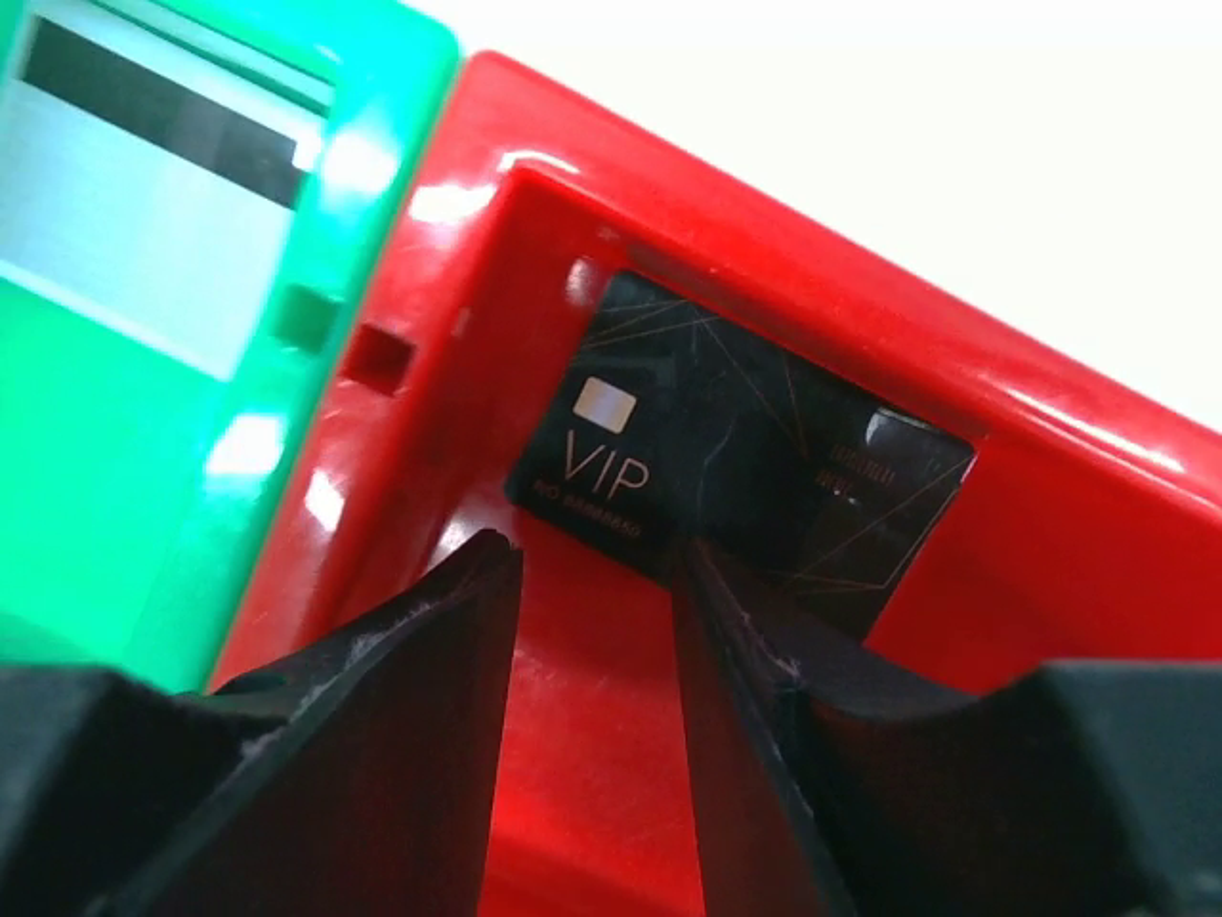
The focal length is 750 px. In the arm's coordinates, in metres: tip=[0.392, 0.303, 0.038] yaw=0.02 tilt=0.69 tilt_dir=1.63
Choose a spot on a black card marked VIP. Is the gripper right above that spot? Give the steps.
Black card marked VIP: pixel (676, 419)
Spot straight below the gripper: (594, 537)
Offset right in the picture ≈ 0.017 m
Offset up in the picture ≈ 0.026 m
Picture right, in the arm's axes = (cos(yaw), sin(yaw)) = (cos(0.02), sin(0.02)) = (1.000, 0.020)
Picture up, in the arm's axes = (-sin(yaw), cos(yaw)) = (-0.020, 1.000)
Move = offset right * picture right + offset up * picture up = 0.017 * (1.000, 0.020) + 0.026 * (-0.020, 1.000) = (0.016, 0.026) m
Target = tip + move = (0.392, 0.303) + (0.016, 0.026) = (0.408, 0.329) m
Distance to move = sqrt(0.016^2 + 0.026^2) = 0.031 m
Lined up (within 0.02 m)? 0.031 >= 0.02, so no
